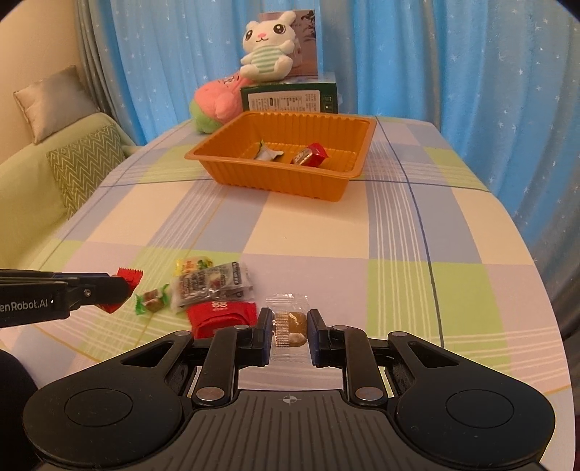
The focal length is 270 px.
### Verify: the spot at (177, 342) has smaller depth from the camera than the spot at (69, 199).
yes

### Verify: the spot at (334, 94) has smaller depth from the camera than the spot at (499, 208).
no

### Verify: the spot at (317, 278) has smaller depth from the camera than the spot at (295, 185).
yes

